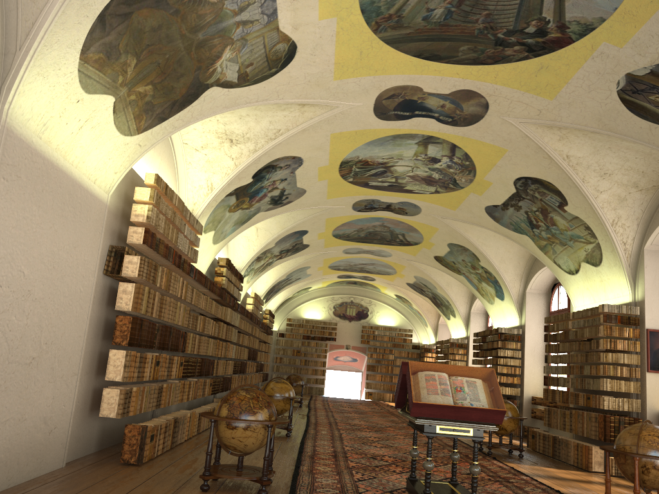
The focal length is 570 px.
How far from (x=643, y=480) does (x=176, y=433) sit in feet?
26.0

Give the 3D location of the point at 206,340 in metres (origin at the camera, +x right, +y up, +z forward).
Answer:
(-3.32, -2.23, 15.45)

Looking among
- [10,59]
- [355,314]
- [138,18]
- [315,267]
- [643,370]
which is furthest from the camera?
[355,314]

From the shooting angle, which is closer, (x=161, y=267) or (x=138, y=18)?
(x=138, y=18)

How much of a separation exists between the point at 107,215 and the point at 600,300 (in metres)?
12.7

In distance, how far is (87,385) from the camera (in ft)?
30.4

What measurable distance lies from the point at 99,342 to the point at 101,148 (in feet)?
10.8

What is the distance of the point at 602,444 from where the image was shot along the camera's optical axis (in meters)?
14.6

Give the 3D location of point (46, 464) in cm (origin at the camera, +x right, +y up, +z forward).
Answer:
(-390, -283, 784)

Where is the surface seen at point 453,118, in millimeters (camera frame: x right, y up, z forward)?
(2768, 3123, 12748)

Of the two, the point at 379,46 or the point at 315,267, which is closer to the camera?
the point at 379,46

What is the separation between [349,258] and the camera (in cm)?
2968

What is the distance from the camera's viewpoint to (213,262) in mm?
18587

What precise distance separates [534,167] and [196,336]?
30.2 ft

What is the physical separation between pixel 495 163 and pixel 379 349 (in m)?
24.9

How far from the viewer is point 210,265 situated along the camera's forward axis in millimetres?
18217

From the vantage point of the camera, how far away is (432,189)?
17.5 metres

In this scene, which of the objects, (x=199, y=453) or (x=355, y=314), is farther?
(x=355, y=314)

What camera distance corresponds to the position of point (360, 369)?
40800 mm

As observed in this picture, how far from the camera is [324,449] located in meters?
12.4

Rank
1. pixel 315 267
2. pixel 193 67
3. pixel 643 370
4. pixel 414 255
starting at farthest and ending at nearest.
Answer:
pixel 315 267 > pixel 414 255 > pixel 643 370 > pixel 193 67

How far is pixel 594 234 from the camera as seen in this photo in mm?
14326

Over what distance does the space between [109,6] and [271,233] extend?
14435 millimetres
